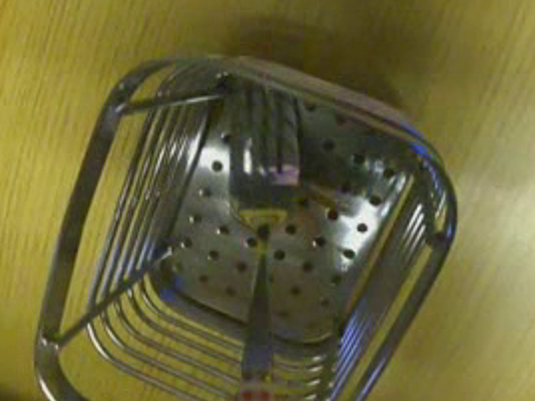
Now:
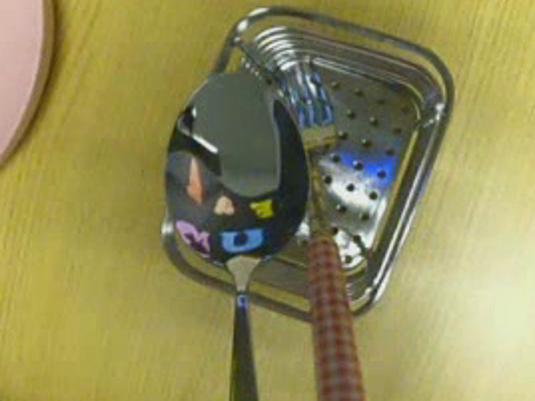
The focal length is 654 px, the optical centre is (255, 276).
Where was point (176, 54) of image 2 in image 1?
[109, 37]
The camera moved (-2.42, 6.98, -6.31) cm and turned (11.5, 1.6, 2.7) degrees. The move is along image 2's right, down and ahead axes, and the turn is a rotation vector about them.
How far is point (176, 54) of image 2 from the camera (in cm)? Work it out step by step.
Match in image 1: (109, 37)
Lens distortion: too large to triangulate
Depth ≈ 29.1 cm
